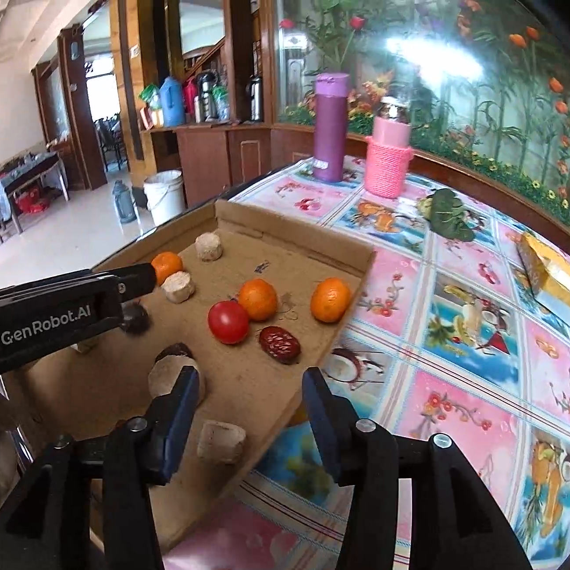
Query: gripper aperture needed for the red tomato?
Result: 0.030 m.
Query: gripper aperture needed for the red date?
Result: 0.021 m.
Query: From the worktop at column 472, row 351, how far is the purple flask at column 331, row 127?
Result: 0.421 m.
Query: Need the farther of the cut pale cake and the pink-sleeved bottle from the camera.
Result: The pink-sleeved bottle.
